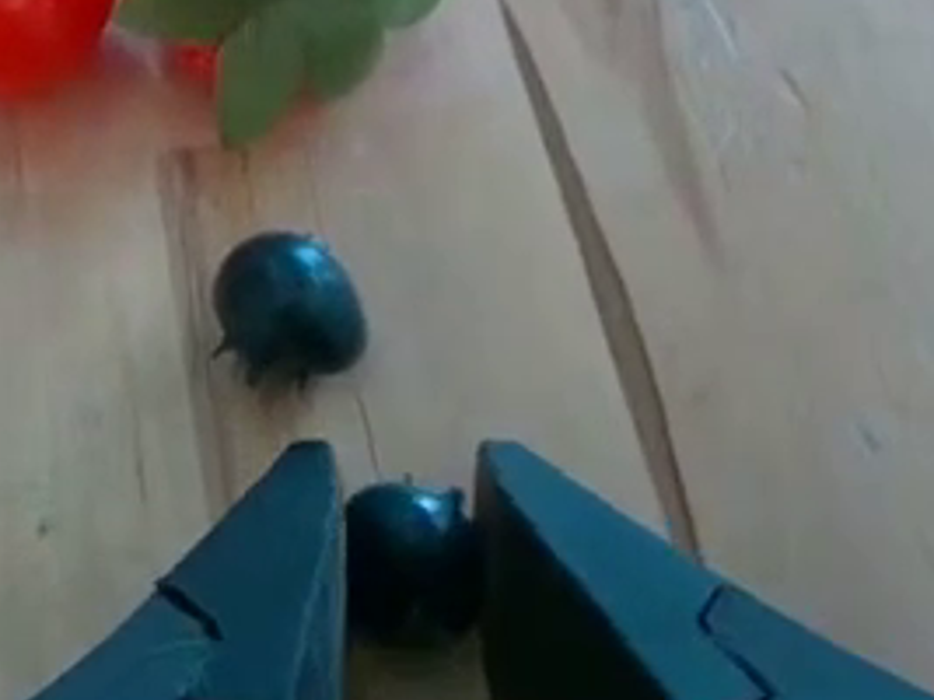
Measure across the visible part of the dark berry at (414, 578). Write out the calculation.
Actual size ≈ 1.4 cm
Opposite edges: (410, 484), (418, 648)
Size in pixels = √((418 - 410)² + (648 - 484)²) = 164 px
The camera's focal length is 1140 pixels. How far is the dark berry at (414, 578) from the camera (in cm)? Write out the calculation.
Distance = focal length × actual size / size in pixels = 1140 × 1.4 / 164 = 9.7 cm
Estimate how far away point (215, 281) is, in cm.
11.5
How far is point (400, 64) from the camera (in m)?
0.131
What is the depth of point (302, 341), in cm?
11.0
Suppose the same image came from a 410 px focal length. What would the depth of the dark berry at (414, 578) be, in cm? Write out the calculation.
Distance = focal length × actual size / size in pixels = 410 × 1.4 / 164 = 3.5 cm
